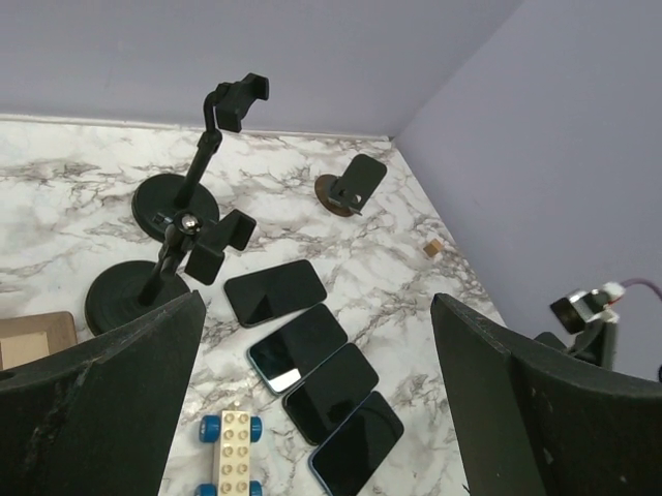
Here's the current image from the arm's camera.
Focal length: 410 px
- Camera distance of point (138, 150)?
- 22.3 inches
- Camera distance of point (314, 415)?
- 19.7 inches
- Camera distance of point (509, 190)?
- 33.2 inches
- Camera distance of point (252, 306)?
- 20.9 inches
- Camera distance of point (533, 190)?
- 31.9 inches
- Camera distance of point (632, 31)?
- 25.9 inches
